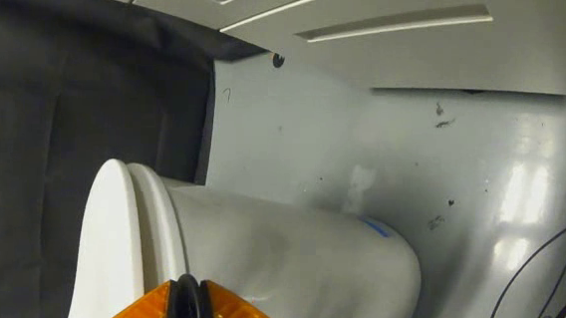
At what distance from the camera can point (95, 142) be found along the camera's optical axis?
93.3 centimetres

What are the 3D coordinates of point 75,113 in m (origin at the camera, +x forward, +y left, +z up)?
(0.897, 0.668, 0.173)

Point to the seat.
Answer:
(151, 220)

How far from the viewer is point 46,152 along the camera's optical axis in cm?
83.9

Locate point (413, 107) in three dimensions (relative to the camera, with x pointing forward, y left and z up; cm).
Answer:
(54.6, -23.6, 10.0)

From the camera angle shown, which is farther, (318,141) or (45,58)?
(45,58)

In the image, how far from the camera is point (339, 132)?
2.168ft

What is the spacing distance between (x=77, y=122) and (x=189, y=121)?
0.403m

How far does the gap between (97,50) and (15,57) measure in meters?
0.301

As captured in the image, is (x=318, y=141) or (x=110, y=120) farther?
(x=110, y=120)

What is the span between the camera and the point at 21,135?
0.791 metres

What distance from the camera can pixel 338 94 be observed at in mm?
667

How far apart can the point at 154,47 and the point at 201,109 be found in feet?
1.058

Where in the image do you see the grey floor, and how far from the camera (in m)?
(447,175), 0.480 m

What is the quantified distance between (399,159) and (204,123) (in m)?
0.793

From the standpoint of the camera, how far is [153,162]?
41.16 inches

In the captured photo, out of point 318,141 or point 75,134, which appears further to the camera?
point 75,134

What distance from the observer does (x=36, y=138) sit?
0.821 m

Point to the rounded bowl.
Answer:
(308, 270)

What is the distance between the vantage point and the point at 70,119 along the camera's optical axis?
0.887 meters
